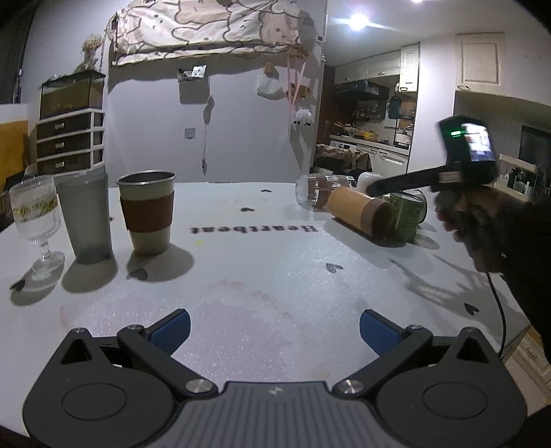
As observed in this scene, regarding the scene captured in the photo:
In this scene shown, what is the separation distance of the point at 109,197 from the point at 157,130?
70.3cm

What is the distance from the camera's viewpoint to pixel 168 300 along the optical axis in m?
0.24

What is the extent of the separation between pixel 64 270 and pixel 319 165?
136.6 cm

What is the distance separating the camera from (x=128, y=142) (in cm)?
103.3

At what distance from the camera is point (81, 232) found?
10.01 inches

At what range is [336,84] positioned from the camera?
283.7 cm

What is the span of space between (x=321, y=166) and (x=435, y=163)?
0.95 m

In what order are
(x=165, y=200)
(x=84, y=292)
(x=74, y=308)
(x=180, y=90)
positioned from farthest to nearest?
1. (x=180, y=90)
2. (x=165, y=200)
3. (x=84, y=292)
4. (x=74, y=308)

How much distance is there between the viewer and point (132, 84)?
0.90 meters

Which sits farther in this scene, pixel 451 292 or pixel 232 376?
pixel 451 292

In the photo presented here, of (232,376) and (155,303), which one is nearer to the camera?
(232,376)

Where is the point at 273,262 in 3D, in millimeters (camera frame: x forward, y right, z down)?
(331, -2, 14)

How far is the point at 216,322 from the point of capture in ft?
0.73

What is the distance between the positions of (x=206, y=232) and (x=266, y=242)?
97 mm

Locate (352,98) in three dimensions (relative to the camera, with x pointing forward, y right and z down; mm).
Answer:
(2958, 1051, -2088)

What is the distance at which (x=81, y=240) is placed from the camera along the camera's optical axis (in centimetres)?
25.9

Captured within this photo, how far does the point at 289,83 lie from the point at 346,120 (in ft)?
8.17

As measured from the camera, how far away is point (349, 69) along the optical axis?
250.2 cm

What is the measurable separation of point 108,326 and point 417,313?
0.32 meters

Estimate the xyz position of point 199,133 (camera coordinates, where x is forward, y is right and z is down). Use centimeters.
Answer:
(111.8, -36.9, -57.0)

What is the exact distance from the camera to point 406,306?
0.26m

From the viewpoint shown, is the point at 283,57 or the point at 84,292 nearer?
the point at 84,292

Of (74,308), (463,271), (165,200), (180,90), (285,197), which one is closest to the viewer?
(74,308)
